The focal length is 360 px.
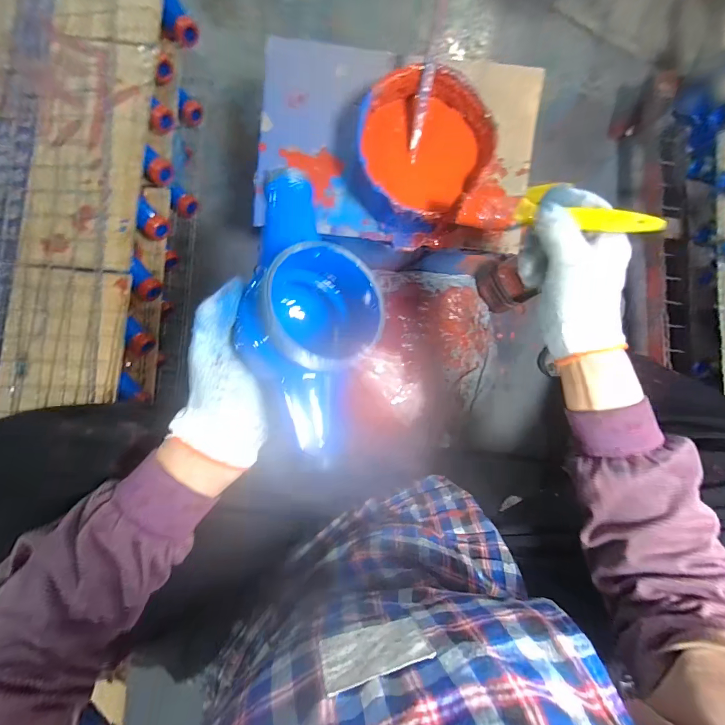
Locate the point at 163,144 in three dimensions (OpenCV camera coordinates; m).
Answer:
(-0.354, -0.388, 0.638)

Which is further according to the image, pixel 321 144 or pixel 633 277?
pixel 633 277

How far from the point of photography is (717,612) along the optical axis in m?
0.24

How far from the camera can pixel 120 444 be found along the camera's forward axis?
1.016ft

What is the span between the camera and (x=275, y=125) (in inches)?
19.00

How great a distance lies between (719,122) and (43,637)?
95.9 cm

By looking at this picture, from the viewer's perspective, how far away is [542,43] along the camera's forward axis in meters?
0.82

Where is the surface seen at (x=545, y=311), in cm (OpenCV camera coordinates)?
(16.3, -4.6, 31.7)

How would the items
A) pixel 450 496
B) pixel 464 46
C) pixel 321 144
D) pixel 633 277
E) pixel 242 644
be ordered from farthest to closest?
pixel 464 46 > pixel 633 277 > pixel 321 144 > pixel 450 496 > pixel 242 644

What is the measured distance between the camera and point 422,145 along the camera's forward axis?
0.47 meters

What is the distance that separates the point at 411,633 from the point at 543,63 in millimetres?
1109

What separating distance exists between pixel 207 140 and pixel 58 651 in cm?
86.3

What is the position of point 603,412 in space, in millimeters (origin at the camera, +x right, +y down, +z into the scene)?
(200, 42, 295)

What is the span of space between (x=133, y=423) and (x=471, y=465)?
0.58 m

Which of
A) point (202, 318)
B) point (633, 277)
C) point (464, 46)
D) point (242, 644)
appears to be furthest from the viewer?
point (464, 46)

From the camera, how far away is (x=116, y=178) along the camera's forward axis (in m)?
0.52

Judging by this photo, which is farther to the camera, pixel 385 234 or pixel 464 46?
pixel 464 46

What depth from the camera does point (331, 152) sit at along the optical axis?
501 mm

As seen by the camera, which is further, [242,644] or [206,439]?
[242,644]

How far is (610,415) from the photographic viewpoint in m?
0.29

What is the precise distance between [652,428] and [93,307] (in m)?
0.67

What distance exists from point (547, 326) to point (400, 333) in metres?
0.42

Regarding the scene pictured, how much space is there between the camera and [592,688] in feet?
0.57
